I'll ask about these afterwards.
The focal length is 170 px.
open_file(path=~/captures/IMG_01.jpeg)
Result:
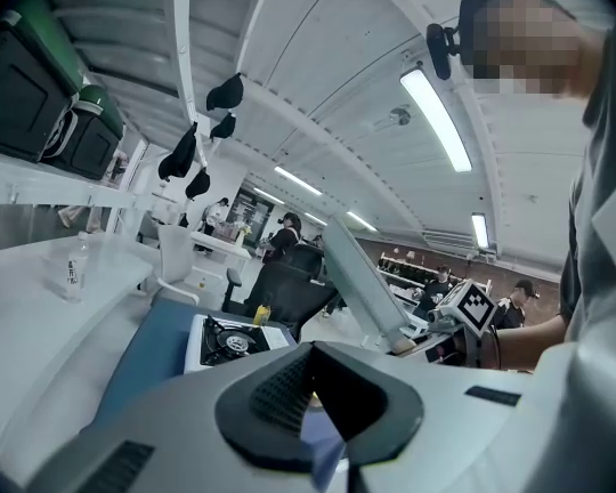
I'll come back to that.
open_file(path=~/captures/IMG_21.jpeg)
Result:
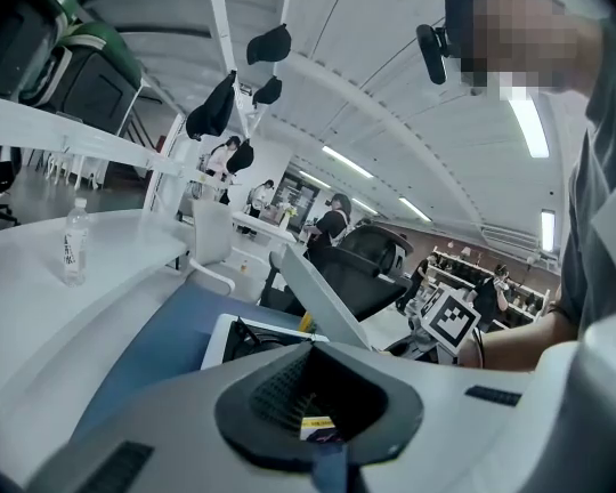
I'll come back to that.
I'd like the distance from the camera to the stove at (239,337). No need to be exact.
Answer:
About 0.3 metres.
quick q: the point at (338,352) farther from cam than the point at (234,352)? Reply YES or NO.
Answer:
NO.
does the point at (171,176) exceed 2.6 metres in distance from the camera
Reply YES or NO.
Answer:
NO.
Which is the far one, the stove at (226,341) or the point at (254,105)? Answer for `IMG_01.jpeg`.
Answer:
The point at (254,105), I'd say.
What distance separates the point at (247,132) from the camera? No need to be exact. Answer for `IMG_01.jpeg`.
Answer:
Estimated at 3.2 metres.
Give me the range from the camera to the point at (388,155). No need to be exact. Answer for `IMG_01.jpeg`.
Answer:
Maybe 2.3 metres.
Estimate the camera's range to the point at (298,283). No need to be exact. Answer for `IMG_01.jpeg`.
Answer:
I'd say 0.9 metres.
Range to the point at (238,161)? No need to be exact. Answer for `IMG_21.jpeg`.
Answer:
About 1.2 metres from the camera.
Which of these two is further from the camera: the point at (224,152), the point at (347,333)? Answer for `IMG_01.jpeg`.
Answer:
My answer is the point at (224,152).
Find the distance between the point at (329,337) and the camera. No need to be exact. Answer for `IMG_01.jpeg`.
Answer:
About 2.5 metres.
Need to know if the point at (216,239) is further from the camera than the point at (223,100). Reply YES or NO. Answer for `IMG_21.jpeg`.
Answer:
YES.
